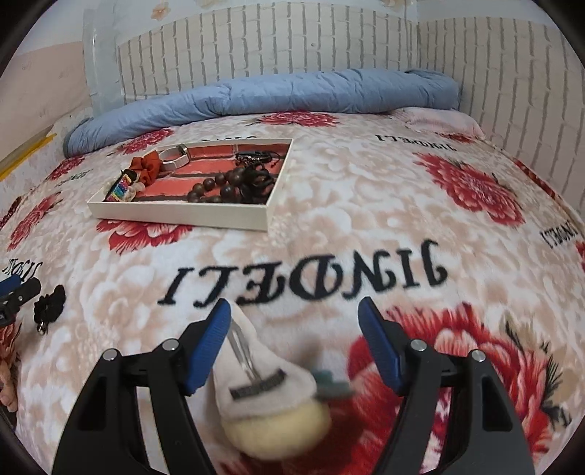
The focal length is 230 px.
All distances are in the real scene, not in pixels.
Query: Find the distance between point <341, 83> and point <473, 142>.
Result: It comes to 22.7 in.
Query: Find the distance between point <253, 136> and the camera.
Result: It's 21.1 in away.
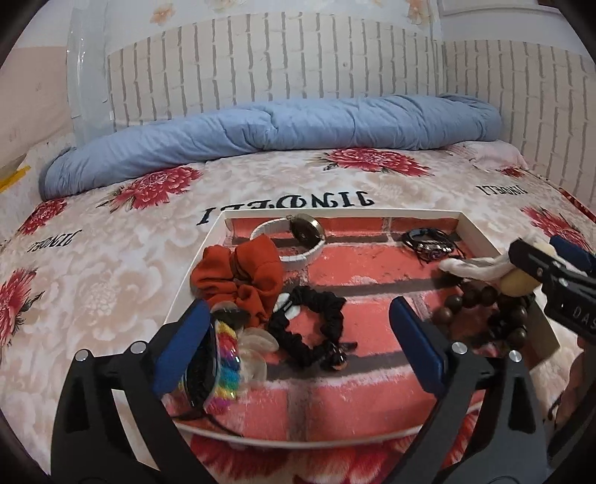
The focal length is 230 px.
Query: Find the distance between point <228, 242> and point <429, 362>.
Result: It comes to 9.7 in.
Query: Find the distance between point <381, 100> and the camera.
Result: It's 28.5 in away.
